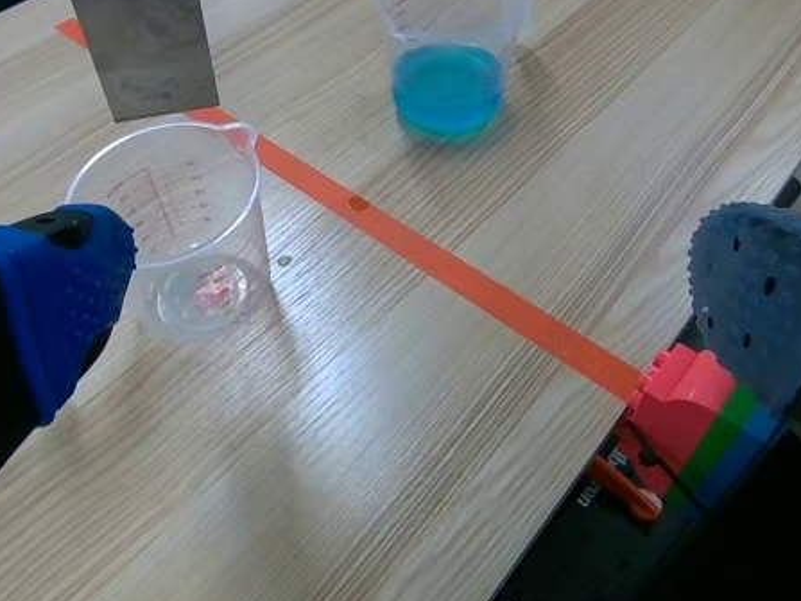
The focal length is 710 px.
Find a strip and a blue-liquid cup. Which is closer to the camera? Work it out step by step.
Strip: pixel (540, 327), depth ≈ 36.5 cm
Blue-liquid cup: pixel (456, 13), depth ≈ 48.4 cm
Comparison: 36.5 < 48.4
Closer: strip
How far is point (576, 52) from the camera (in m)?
0.529
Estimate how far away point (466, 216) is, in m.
0.423
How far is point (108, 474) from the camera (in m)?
0.326
